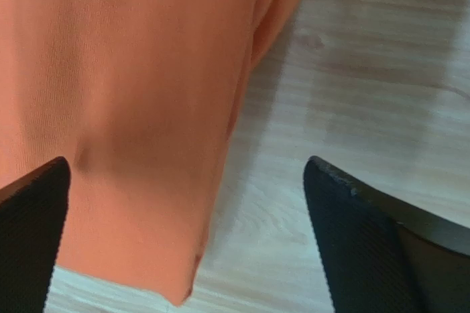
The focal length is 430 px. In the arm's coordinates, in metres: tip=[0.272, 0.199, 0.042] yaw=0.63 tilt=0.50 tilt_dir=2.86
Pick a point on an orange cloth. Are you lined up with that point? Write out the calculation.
Orange cloth: pixel (25, 19)
Going straight down, the gripper lands at: (197, 150)
Gap right in the image ~ -0.063 m
Gap up in the image ~ 0.044 m
Image right, in the arm's axes = (cos(yaw), sin(yaw)) = (cos(0.63), sin(0.63)) = (0.808, 0.589)
Image up, in the arm's axes = (-sin(yaw), cos(yaw)) = (-0.589, 0.808)
Move = gap right * image right + gap up * image up = -0.063 * (0.808, 0.589) + 0.044 * (-0.589, 0.808) = (-0.077, -0.002) m
Goal = tip + move = (0.272, 0.199) + (-0.077, -0.002) = (0.195, 0.197) m
Distance to move = sqrt((-0.077)**2 + (-0.002)**2) = 0.077 m
Lined up (within 0.02 m)? 0.077 >= 0.02, so no
